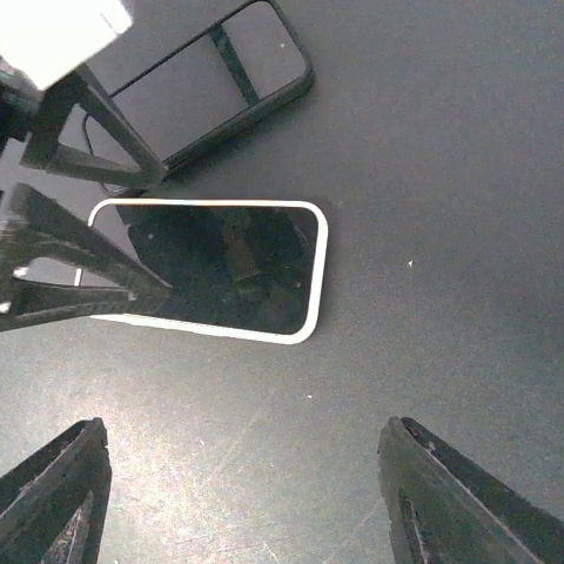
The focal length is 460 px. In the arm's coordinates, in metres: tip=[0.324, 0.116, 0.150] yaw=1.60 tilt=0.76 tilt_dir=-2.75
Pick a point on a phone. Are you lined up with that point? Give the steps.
Phone: pixel (242, 261)
Where the gripper would land if it went straight down: (337, 417)
Gap right in the picture: about -0.047 m
Gap up in the picture: about 0.083 m
Picture right, in the arm's axes = (cos(yaw), sin(yaw)) = (cos(1.60), sin(1.60)) = (-0.029, 1.000)
Picture up, in the arm's axes = (-sin(yaw), cos(yaw)) = (-1.000, -0.029)
Move = gap right * picture right + gap up * picture up = -0.047 * (-0.029, 1.000) + 0.083 * (-1.000, -0.029) = (-0.082, -0.049) m
Target = tip + move = (0.324, 0.116) + (-0.082, -0.049) = (0.242, 0.067) m
Length of the move = sqrt((-0.082)^2 + (-0.049)^2) = 0.096 m
Lined up (within 0.02 m)? 0.096 >= 0.02, so no
